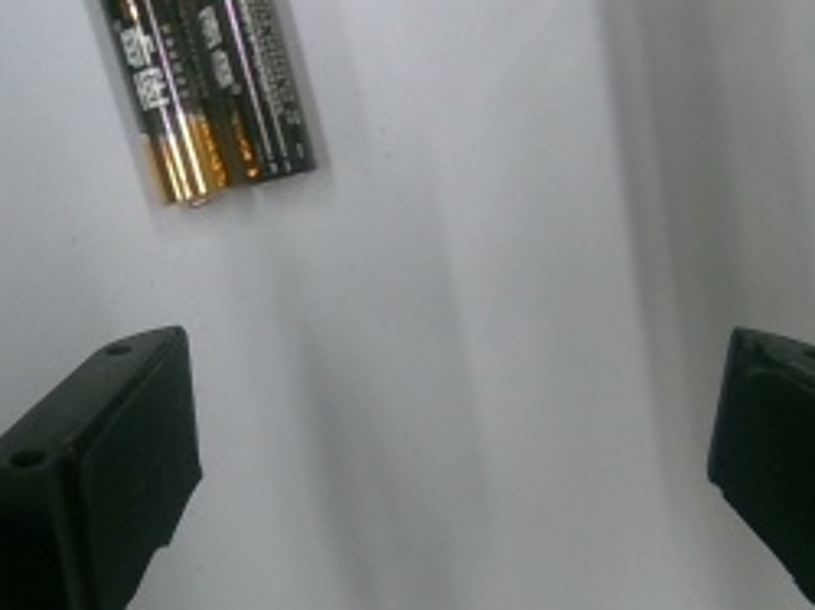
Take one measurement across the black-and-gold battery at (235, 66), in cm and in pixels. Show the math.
True span ≈ 1.5 cm
Opposite edges: (207, 75), (285, 53)
Span in pixels = √((285 - 207)² + (75 - 53)²) = 81 px
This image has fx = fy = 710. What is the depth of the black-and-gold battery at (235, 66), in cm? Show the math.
Distance from the camera = focal length × true span / span in pixels = 710 × 1.5 / 81 = 13.1 cm
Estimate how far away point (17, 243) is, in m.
0.141
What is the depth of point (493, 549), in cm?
16.7
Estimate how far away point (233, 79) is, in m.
0.127
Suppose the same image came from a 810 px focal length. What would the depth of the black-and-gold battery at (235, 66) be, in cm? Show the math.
Distance from the camera = focal length × true span / span in pixels = 810 × 1.5 / 81 = 15.0 cm
